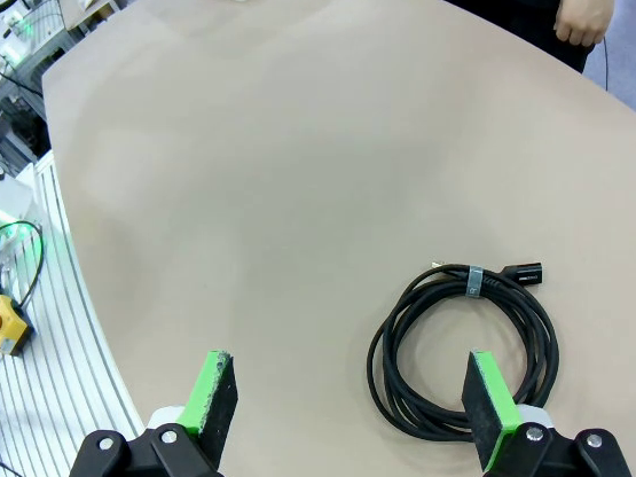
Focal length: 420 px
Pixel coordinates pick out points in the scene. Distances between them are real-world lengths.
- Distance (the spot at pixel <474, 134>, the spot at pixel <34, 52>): 1.832 metres
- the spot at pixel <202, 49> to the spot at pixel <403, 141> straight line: 0.381 metres
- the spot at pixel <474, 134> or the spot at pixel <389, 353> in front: the spot at pixel <389, 353>
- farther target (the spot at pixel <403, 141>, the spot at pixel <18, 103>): the spot at pixel <18, 103>
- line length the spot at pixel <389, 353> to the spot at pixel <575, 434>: 0.159 metres
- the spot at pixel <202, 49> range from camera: 0.586 metres
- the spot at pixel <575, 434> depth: 0.241 metres
